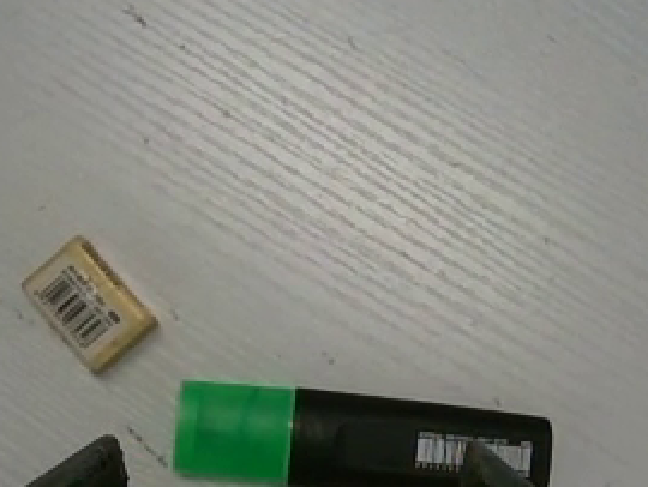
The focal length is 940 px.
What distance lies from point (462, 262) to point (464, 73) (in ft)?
0.184

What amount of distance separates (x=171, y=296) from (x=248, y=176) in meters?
0.041

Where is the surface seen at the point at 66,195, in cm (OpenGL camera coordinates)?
(-7.5, 1.3, -27.7)

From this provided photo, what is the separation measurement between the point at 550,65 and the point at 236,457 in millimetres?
146

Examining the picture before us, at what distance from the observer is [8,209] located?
0.907 feet

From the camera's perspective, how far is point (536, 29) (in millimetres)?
286

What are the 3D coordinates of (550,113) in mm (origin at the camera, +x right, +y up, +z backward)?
(67, 37, -282)

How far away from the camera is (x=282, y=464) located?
0.252 metres

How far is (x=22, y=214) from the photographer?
0.276 meters

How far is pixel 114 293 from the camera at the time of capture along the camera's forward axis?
0.261 m

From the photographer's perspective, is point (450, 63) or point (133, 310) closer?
point (133, 310)

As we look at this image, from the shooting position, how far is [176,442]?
9.98 inches

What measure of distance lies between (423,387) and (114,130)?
117 millimetres

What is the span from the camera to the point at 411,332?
0.892 ft

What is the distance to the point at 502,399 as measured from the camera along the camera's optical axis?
0.883ft

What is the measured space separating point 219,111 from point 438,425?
0.111 meters

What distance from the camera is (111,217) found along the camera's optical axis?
0.907 feet

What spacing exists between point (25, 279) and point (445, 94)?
134mm

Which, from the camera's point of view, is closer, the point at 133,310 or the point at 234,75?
the point at 133,310

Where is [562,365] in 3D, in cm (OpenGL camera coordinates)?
(6.9, -3.6, -27.1)
